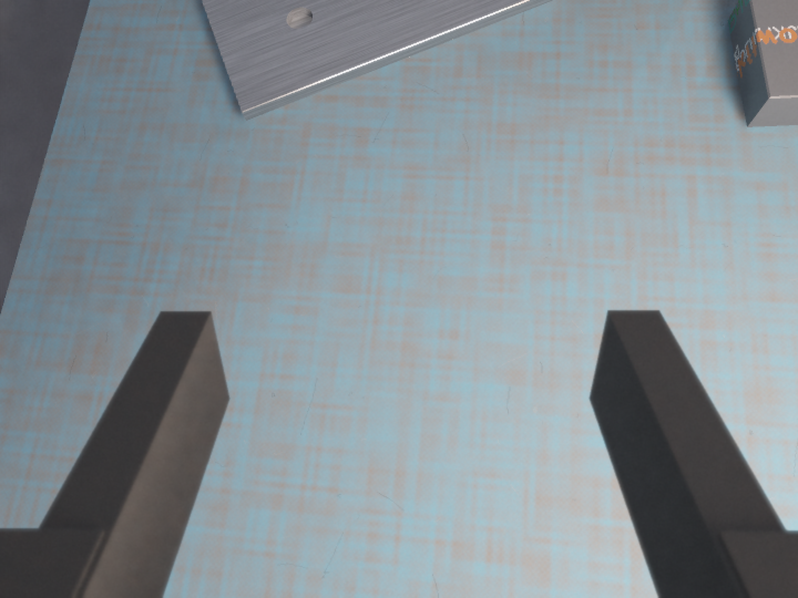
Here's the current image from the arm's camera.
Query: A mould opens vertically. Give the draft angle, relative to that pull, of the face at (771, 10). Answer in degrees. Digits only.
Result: 90
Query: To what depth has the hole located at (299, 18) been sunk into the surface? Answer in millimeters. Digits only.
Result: 7
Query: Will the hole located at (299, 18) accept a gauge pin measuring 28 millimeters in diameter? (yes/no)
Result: No
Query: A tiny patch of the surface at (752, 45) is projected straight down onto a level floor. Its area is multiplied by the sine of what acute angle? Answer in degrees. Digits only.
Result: 1
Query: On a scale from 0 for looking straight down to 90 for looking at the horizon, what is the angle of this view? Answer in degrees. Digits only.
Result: 18
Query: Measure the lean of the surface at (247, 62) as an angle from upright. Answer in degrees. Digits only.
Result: 90
